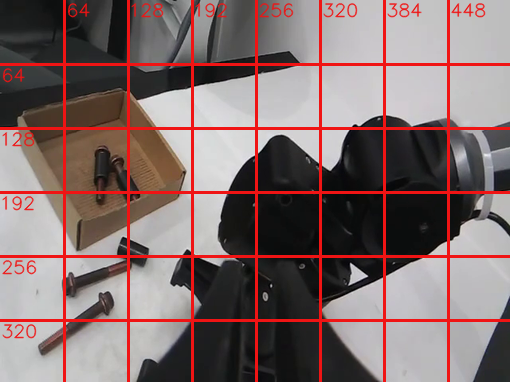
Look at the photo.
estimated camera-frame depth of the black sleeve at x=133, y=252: 40 cm
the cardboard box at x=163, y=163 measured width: 15 cm
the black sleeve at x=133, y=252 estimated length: 3 cm
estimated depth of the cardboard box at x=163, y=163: 50 cm
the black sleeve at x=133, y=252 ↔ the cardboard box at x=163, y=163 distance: 13 cm
